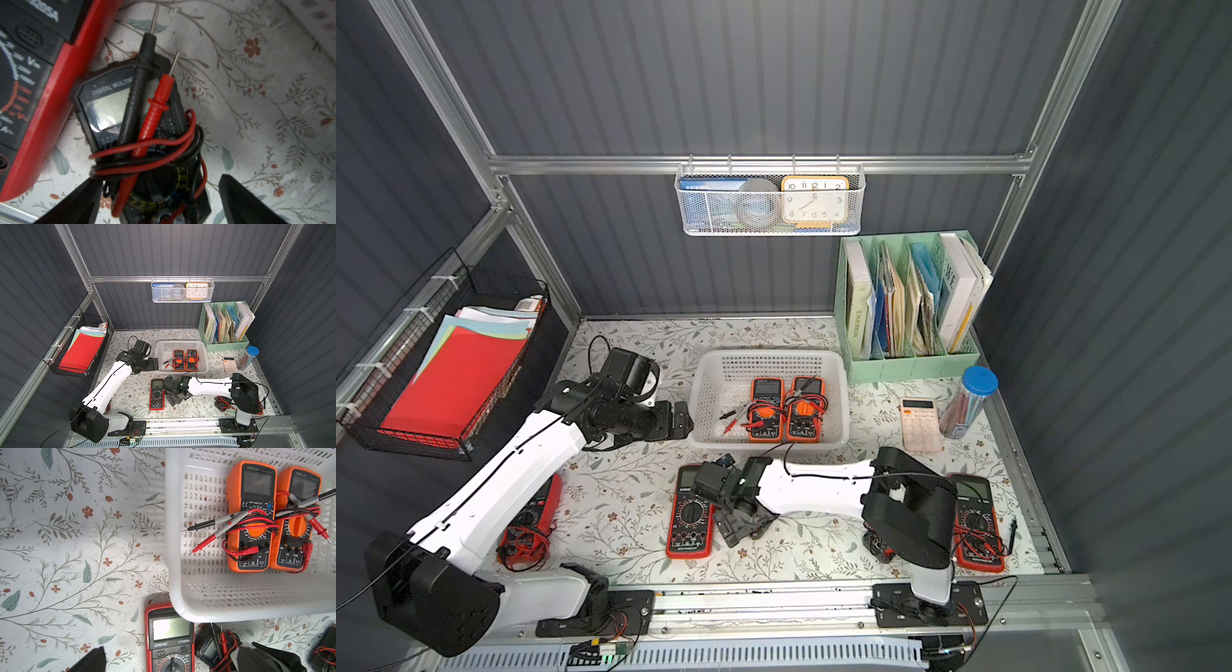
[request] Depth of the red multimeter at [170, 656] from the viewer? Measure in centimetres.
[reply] 24.3
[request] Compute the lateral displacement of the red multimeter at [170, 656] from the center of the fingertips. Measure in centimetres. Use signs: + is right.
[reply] 0.1
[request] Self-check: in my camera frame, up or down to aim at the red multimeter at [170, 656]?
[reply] down
